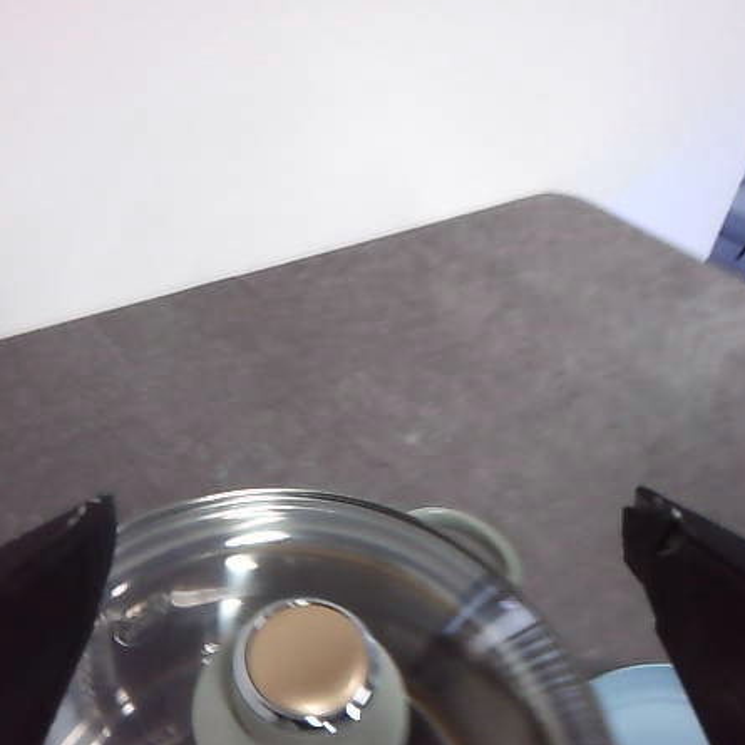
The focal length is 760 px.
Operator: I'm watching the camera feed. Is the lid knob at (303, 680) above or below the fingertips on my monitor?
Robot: Below.
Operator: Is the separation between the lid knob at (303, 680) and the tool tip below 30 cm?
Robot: Yes.
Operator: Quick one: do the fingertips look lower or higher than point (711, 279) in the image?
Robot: Lower.
